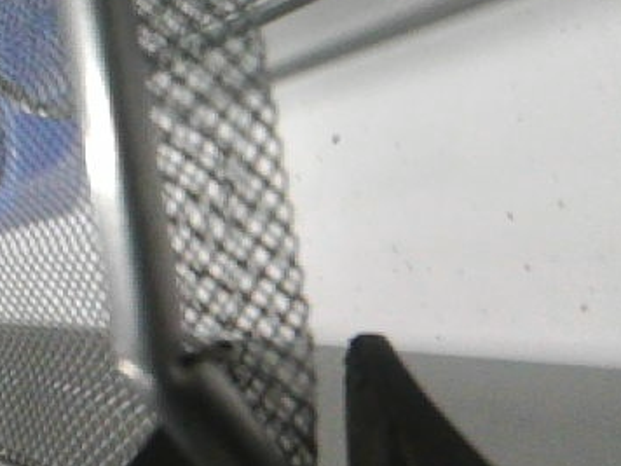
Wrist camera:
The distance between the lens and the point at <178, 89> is 8.7 centimetres.
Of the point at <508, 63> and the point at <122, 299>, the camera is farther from the point at <508, 63>.
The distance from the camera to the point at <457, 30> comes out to 19.0 centimetres.
